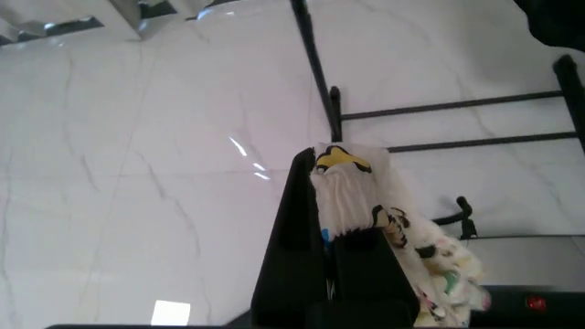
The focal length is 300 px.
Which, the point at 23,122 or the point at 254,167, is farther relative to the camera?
the point at 23,122

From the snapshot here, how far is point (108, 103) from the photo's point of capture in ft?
4.715

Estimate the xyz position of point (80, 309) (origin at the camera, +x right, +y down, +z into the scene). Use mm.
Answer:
(-763, 520, 1064)

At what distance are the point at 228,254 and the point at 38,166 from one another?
110.4 centimetres

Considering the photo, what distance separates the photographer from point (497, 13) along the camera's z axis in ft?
3.574

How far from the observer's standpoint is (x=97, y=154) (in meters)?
1.329

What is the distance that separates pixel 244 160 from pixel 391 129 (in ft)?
1.776

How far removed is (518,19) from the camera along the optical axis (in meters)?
1.058

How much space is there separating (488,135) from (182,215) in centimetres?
107.7

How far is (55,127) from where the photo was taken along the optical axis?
1469mm

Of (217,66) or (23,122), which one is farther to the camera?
(23,122)

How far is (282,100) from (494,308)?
0.927 meters

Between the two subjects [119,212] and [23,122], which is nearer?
[119,212]

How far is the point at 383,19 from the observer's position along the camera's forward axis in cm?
121.5

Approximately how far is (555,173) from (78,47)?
2243 millimetres

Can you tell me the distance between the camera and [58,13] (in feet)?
5.245

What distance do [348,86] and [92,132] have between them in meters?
1.192

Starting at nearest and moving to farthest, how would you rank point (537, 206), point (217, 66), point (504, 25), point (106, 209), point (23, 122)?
point (537, 206) < point (504, 25) < point (106, 209) < point (217, 66) < point (23, 122)

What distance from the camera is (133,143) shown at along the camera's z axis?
129.9 centimetres

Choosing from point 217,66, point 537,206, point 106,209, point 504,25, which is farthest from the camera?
point 217,66

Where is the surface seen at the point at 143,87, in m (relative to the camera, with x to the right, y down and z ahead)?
(-0.716, -0.380, 1.425)

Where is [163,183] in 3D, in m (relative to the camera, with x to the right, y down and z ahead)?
(-0.511, 0.069, 1.182)

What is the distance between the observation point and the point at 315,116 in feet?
3.668
